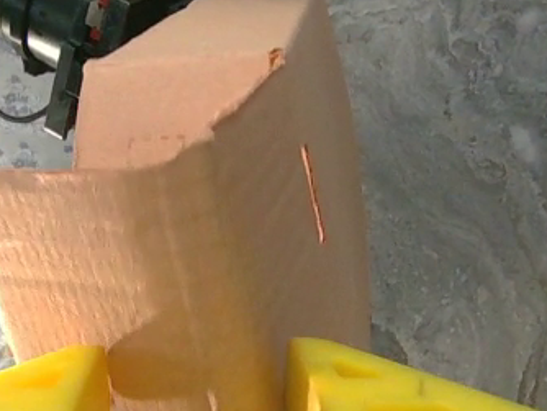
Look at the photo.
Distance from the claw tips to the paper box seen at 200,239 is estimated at 0.03 m.
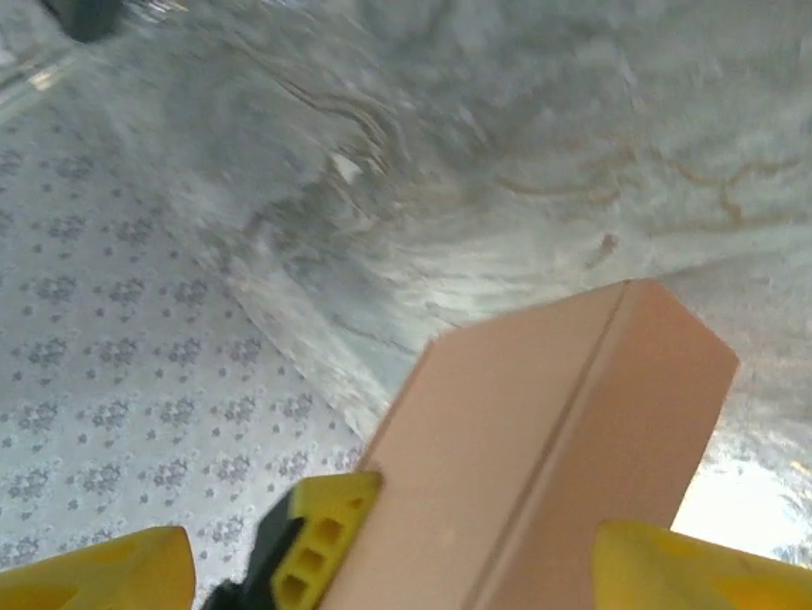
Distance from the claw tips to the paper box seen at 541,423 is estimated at 0.07 m.
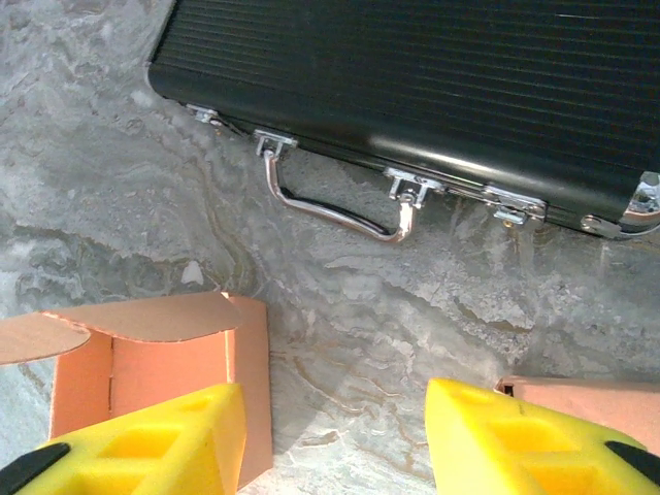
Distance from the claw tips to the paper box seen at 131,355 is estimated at 0.27 m.
